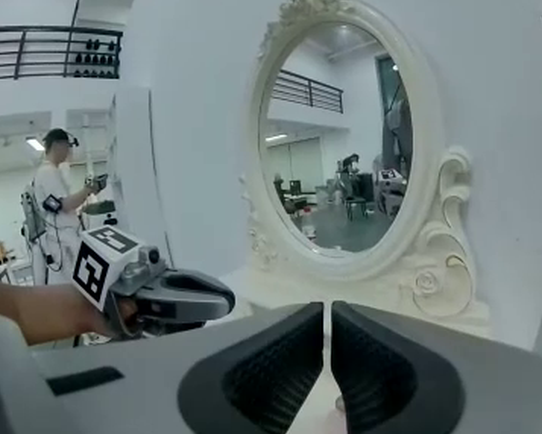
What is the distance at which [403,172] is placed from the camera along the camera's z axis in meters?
0.381

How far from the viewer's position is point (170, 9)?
118.3 centimetres

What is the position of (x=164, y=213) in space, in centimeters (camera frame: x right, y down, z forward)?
(-76.7, -1.9, 166.6)

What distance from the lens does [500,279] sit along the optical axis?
0.275 m

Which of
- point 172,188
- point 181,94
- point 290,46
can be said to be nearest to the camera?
point 290,46

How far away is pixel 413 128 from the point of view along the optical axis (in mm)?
310

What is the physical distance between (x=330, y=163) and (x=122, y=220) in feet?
7.900

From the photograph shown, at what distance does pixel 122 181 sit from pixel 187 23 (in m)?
1.077

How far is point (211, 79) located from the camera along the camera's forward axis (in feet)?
2.709

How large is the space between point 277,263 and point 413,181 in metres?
0.464

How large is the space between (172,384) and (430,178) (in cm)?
39.0

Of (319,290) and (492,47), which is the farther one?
(319,290)

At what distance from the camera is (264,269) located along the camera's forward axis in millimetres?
747

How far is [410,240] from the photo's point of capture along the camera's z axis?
360 millimetres

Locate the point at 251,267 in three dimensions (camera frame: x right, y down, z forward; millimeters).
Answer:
(-69, 172, 796)

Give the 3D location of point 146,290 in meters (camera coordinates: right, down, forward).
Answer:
(-0.145, 0.084, 0.260)

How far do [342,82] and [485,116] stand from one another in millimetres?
304

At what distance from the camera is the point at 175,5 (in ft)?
3.669

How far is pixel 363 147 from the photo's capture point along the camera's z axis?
0.443 metres

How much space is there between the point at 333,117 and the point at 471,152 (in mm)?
309

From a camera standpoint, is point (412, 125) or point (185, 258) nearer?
point (412, 125)

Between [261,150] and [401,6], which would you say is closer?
[401,6]

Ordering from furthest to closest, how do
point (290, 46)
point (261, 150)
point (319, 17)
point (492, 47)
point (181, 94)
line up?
point (181, 94)
point (261, 150)
point (290, 46)
point (319, 17)
point (492, 47)
